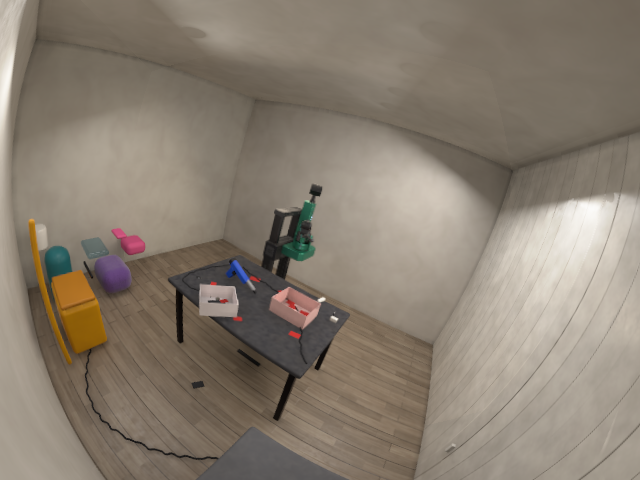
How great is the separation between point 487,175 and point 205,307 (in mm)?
3218

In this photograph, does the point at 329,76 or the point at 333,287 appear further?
the point at 333,287

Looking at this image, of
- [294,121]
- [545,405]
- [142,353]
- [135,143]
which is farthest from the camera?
[294,121]

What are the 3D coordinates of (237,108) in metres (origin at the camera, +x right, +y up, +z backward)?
(-1.314, 2.094, -3.442)

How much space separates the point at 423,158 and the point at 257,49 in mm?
2256

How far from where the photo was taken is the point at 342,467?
1.279 metres

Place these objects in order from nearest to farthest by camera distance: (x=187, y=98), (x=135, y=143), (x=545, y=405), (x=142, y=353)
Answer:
1. (x=545, y=405)
2. (x=142, y=353)
3. (x=135, y=143)
4. (x=187, y=98)

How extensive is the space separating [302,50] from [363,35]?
1.910 ft

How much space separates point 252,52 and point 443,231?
111.54 inches

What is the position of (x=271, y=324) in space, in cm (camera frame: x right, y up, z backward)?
(-33.8, -58.9, -164.9)

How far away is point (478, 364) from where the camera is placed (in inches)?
59.35

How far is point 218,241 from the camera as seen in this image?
429.2 centimetres

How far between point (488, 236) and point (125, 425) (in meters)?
4.023

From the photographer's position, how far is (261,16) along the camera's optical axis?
3.179 ft

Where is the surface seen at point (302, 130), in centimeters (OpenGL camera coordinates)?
(-25.8, 161.3, -342.7)

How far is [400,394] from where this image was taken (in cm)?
212.9

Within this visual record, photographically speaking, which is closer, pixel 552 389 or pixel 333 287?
pixel 552 389

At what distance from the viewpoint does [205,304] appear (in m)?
1.460

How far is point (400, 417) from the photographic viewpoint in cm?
183.7

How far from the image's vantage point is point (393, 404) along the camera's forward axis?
1.986 metres

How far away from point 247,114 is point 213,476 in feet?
14.469

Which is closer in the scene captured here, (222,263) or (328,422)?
(328,422)

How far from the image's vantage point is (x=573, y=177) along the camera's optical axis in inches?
38.59
